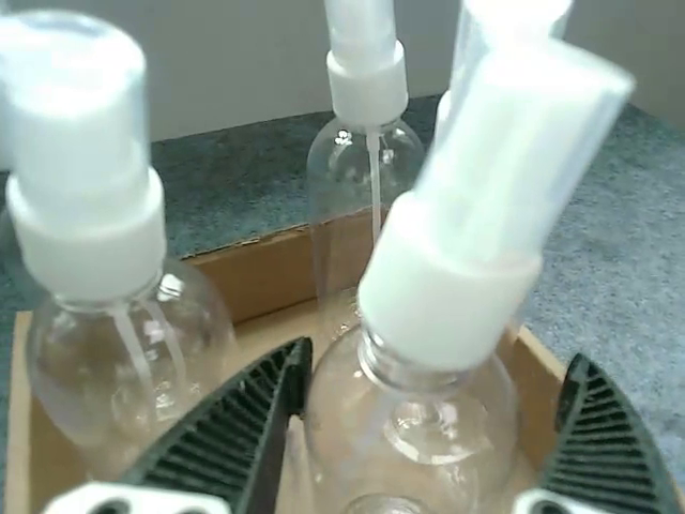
Seen from the camera, of the surface at (x=27, y=286) and the surface at (x=140, y=477) the further one is the surface at (x=27, y=286).
By my estimate, the surface at (x=615, y=232) is 27.4 cm from the camera.
For the surface at (x=221, y=33) versus the surface at (x=572, y=134), closer to the camera is the surface at (x=572, y=134).
A straight line from the surface at (x=615, y=232) to the surface at (x=227, y=478) would be 26.1 cm long.
The camera's distance to the surface at (x=227, y=478) comes out to 8.2 cm.
Going straight from the surface at (x=361, y=185) to the surface at (x=572, y=134) covers 10.4 cm.
Measured point to point, the surface at (x=140, y=477) and the surface at (x=27, y=286) are 20.2 cm apart.
